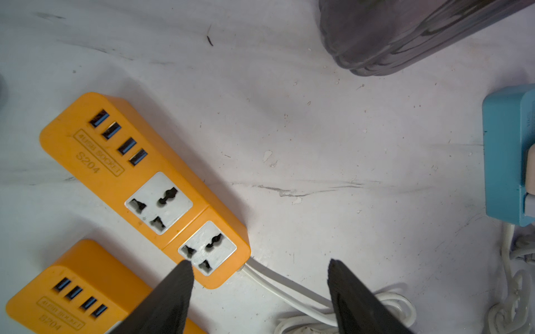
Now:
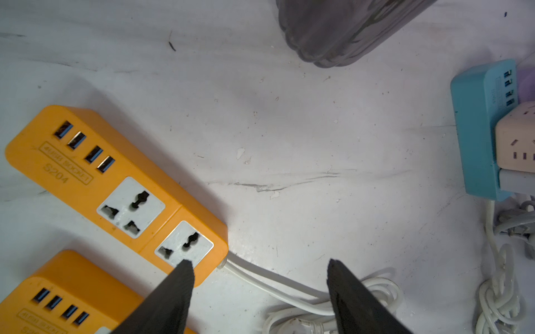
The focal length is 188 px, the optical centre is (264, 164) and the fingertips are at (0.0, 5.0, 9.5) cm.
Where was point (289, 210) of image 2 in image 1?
[309, 218]
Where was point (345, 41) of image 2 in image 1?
[390, 52]
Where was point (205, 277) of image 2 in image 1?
[225, 278]
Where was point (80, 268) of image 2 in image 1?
[100, 259]
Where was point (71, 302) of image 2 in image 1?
[91, 293]
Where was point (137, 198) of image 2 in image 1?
[165, 194]
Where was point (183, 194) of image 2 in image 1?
[209, 193]
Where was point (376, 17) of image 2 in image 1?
[431, 30]
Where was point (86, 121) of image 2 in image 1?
[122, 112]
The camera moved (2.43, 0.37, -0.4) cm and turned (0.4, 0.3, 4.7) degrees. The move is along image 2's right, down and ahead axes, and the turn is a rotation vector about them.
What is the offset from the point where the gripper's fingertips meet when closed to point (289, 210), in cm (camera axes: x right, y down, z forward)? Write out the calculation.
Match in image 1: (309, 218)
Lens distortion: small
With the camera's turn undone = (309, 218) rotated by (-0.4, -0.3, -4.7) degrees = (312, 216)
Parallax in x = 312 - 289 = 23 px
Pixels from centre = 312 - 264 = 48 px
Depth = (focal length × move right - pixels from centre × move ahead) / parallax = (188 × 2.43 - 48 × (-0.4)) / 23 = (456.84 - (-19.2)) / 23 = 476.04 / 23 = 20.7 cm
Right of the camera ≈ 2.7 cm
Down from the camera ≈ 4.8 cm
From the fingertips = (right, down, depth) - fingertips = (2.7, 4.8, 20.7) - (0.0, 5.0, 9.5) = (2.7, -0.2, 11.2) cm
Between the fingers? no
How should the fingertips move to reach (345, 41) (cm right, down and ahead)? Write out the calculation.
Match in image 1: (390, 52)
Lens distortion: small
With the camera's turn undone = (390, 52) rotated by (-0.4, -0.3, -4.7) degrees = (379, 44)
Parallax in x = 379 - 345 = 34 px
Pixels from centre = 379 - 264 = 115 px
Depth = (focal length × move right - pixels from centre × move ahead) / parallax = (188 × 2.43 - 115 × (-0.4)) / 34 = (456.84 - (-46)) / 34 = 502.84 / 34 = 14.8 cm
Right of the camera ≈ 6.4 cm
Down from the camera ≈ -9.1 cm
From the fingertips = (right, down, depth) - fingertips = (6.4, -9.1, 14.8) - (0.0, 5.0, 9.5) = (6.4, -14.1, 5.3) cm
Between the fingers? no
